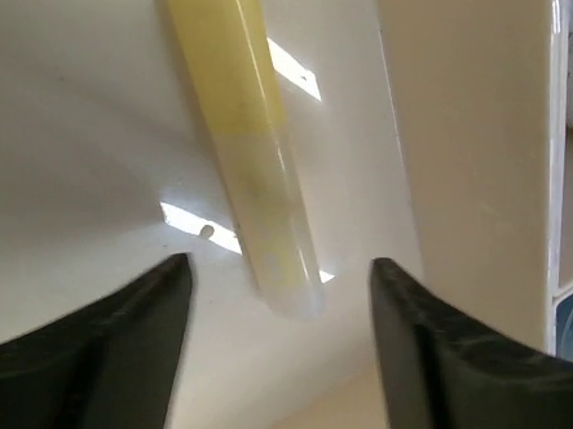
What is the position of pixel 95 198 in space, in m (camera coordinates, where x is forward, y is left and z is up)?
(0.152, 0.057, 0.005)

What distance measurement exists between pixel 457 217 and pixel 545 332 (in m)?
0.05

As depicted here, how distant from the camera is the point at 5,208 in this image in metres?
0.14

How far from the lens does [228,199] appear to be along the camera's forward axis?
0.17m

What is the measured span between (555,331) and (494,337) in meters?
0.10

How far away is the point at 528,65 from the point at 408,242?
10.9 centimetres

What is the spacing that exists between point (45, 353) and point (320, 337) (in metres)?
0.15

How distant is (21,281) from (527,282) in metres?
0.16

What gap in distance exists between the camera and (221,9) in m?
0.13

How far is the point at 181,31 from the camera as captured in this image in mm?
136

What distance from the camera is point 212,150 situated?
0.16 metres

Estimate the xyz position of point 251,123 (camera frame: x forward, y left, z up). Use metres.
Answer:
(0.147, 0.010, 0.026)

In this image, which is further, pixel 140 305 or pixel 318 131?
pixel 318 131

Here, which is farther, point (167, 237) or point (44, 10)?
point (167, 237)

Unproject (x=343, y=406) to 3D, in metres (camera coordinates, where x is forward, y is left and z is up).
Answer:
(0.230, -0.026, -0.087)

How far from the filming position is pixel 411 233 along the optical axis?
214mm

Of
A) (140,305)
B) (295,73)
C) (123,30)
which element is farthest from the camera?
(295,73)

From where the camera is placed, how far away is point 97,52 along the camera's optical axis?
5.29 inches

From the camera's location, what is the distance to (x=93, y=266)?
16.1 cm

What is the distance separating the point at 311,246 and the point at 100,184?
0.250 ft

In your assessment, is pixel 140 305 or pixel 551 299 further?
pixel 551 299

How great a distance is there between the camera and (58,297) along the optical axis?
0.527 feet

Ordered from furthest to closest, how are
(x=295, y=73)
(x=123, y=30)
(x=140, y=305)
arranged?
1. (x=295, y=73)
2. (x=123, y=30)
3. (x=140, y=305)
